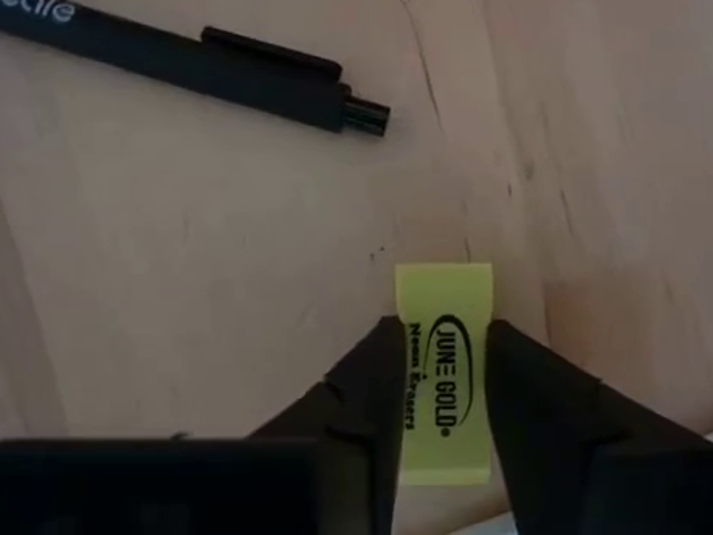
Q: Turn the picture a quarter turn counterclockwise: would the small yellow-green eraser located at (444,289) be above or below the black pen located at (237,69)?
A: above
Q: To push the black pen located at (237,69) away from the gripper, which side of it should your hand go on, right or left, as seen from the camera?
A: right
